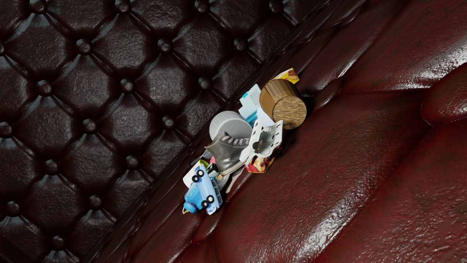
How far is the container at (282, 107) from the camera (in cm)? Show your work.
Edge pixels: (266, 84), (302, 122)
Physical size ≈ 16.2 cm
Size in the image = √((302 - 266)² + (122 - 84)²) = 52 px
Focal length ≈ 330 px
Distance = focal length · physical size / size in the image = 330 · 16.2 / 52 = 102.8 cm
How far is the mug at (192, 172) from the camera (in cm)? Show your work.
Edge pixels: (205, 161), (185, 184)
Physical size ≈ 12.8 cm
Size in the image = √((205 - 185)² + (184 - 161)²) = 30 px
Distance = focal length · physical size / size in the image = 330 · 12.8 / 30 = 140.8 cm
